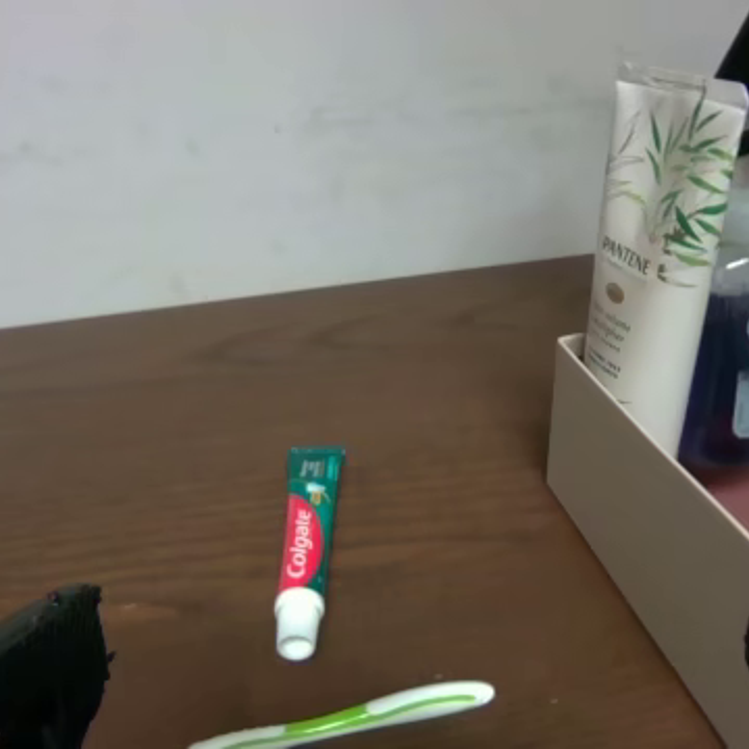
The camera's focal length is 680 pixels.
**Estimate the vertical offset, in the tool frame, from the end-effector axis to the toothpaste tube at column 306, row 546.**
Down 0.140 m

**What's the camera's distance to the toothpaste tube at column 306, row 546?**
~0.318 m

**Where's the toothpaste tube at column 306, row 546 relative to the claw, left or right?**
Left

